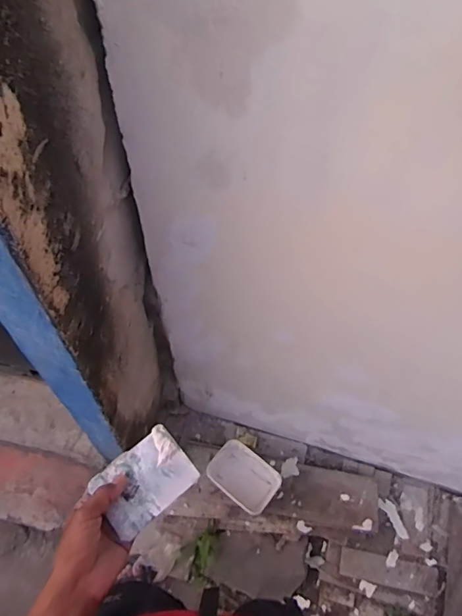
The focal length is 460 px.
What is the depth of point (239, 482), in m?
1.316
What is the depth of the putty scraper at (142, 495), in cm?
52.2
